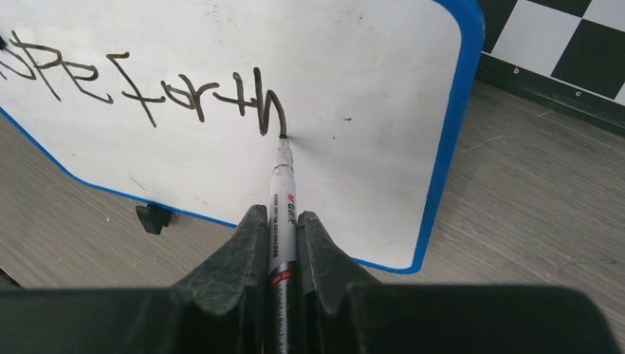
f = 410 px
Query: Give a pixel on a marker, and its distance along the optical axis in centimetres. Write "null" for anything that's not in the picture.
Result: x=280, y=185, 14.8 centimeters
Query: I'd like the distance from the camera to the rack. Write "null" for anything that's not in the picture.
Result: null
